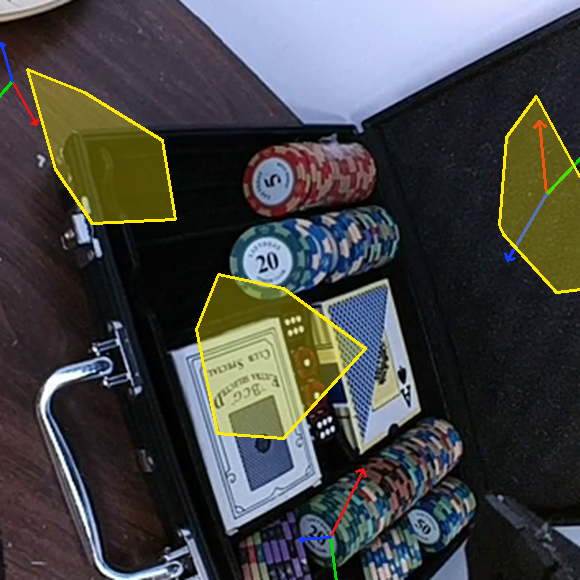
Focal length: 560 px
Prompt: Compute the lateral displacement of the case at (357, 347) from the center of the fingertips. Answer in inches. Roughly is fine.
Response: Probably 3 inches to the right.

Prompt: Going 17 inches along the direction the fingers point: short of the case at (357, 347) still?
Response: No.

